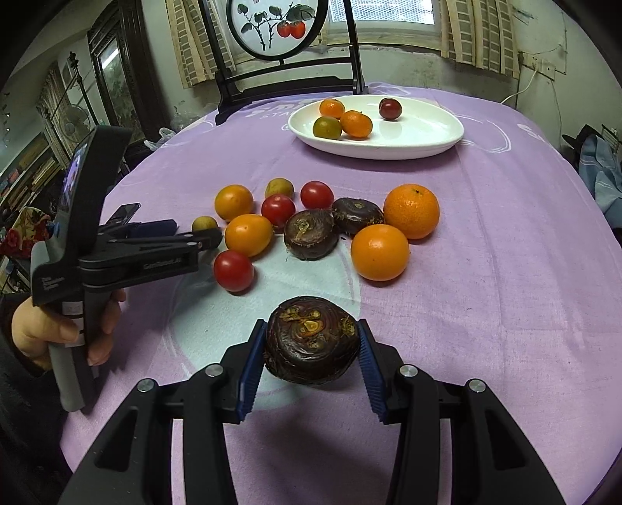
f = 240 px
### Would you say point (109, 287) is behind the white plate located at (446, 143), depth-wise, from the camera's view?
no

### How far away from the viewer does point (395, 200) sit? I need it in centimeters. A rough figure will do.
17 centimeters

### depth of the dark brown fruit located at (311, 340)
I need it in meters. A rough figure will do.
0.10 meters

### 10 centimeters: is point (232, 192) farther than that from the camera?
yes

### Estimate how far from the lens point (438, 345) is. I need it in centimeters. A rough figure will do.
13 centimeters

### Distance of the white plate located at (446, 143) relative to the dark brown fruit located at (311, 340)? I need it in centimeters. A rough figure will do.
25 centimeters

